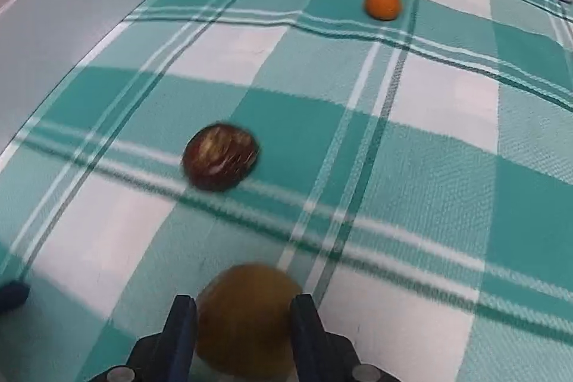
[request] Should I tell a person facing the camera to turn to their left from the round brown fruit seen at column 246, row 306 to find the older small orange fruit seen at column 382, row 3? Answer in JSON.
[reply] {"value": "yes"}
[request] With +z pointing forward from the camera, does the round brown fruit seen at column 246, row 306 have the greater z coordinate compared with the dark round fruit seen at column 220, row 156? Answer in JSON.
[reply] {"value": "no"}
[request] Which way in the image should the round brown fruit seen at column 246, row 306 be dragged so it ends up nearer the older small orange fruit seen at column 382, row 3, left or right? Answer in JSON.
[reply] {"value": "right"}
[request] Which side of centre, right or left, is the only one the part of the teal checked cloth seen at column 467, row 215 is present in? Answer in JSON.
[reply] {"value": "right"}
